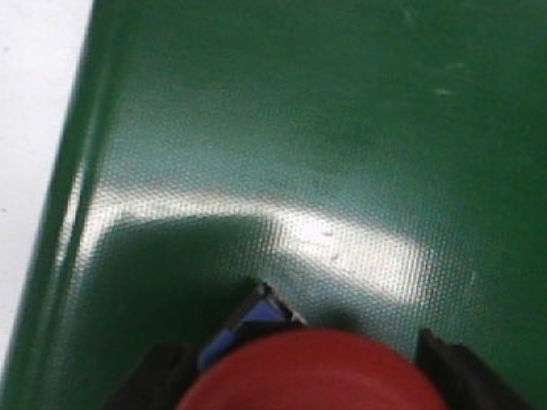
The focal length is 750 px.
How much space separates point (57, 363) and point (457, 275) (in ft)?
0.287

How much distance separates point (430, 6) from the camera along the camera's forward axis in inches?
6.65

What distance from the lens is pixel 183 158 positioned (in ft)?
0.537

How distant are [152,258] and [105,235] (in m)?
0.011

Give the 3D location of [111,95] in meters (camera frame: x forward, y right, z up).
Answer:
(0.164, -0.035, 0.023)

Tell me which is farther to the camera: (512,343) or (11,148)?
(11,148)

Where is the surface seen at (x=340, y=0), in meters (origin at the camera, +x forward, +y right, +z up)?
(0.168, 0.015, 0.045)

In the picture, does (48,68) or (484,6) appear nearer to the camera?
(484,6)

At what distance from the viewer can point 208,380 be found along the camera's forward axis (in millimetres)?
100

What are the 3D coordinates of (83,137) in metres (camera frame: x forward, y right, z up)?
(0.163, -0.040, 0.014)

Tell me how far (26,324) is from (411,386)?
0.093 meters

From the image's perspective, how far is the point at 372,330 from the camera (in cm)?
16.3

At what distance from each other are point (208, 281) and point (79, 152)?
39 millimetres

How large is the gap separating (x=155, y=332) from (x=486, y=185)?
79mm

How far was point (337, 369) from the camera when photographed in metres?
0.099

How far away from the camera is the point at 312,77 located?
0.166m

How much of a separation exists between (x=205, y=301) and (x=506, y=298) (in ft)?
0.218

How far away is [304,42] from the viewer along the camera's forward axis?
0.167 meters

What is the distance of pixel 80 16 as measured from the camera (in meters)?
0.234

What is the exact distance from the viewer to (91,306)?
160 mm
